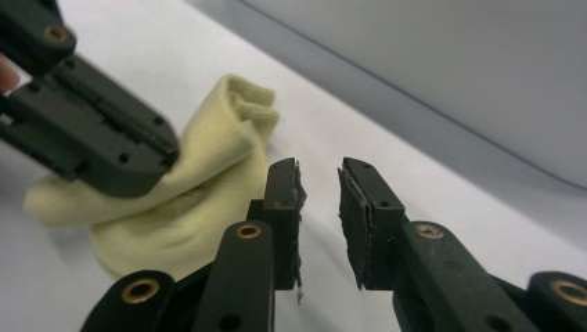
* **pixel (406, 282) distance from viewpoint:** 65 mm.
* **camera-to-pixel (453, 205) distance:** 136 mm.
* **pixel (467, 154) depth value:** 150 mm.
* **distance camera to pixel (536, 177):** 142 mm.
